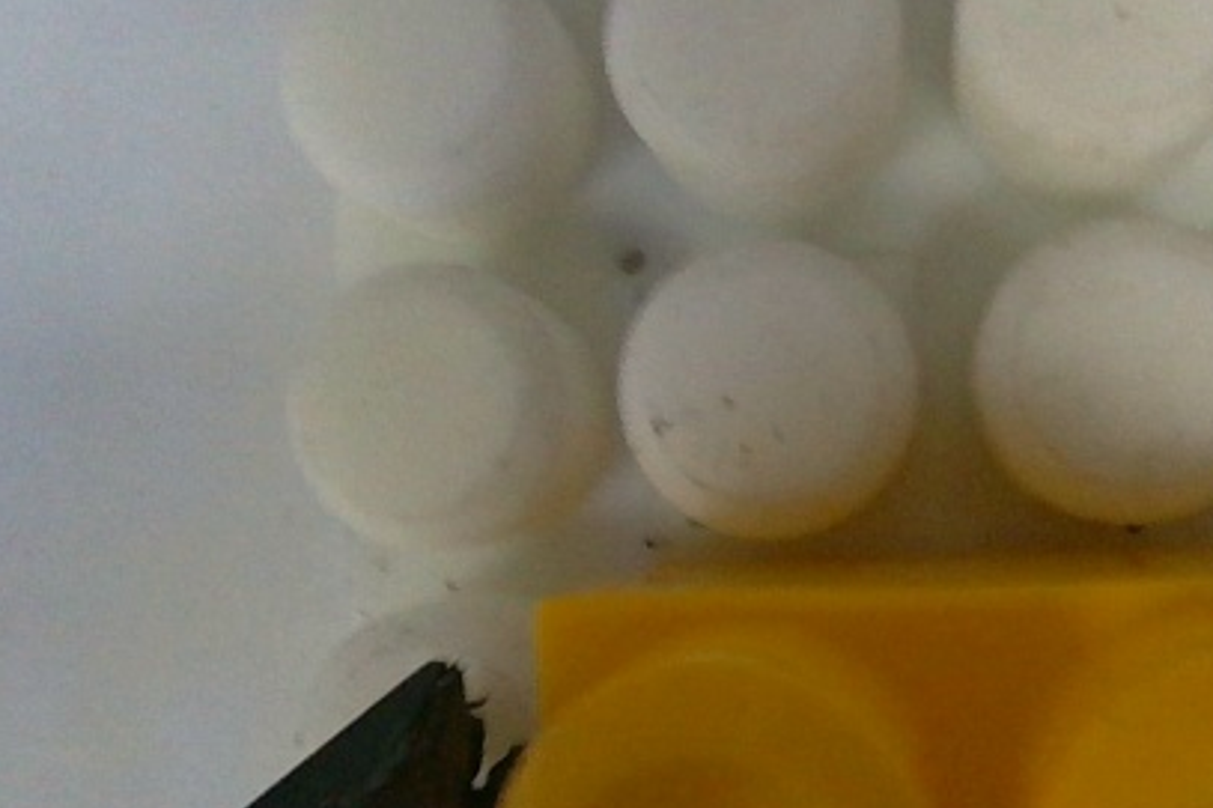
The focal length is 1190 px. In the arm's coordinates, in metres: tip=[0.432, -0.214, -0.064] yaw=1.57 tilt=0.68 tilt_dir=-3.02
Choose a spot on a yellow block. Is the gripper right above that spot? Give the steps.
Yellow block: pixel (1160, 797)
Going straight down, the gripper lands at: (899, 701)
Offset right in the picture: about 0.013 m
Offset up in the picture: about -0.004 m
Picture right, in the arm's axes = (cos(yaw), sin(yaw)) = (cos(1.57), sin(1.57)) = (0.001, 1.000)
Picture up, in the arm's axes = (-sin(yaw), cos(yaw)) = (-1.000, 0.001)
Move = offset right * picture right + offset up * picture up = 0.013 * (0.001, 1.000) + (-0.004) * (-1.000, 0.001) = (0.004, 0.013) m
Target = tip + move = (0.432, -0.214) + (0.004, 0.013) = (0.436, -0.201) m
Distance to move = sqrt(0.004^2 + 0.013^2) = 0.014 m
Lined up (within 0.02 m)? 0.014 < 0.02, so yes
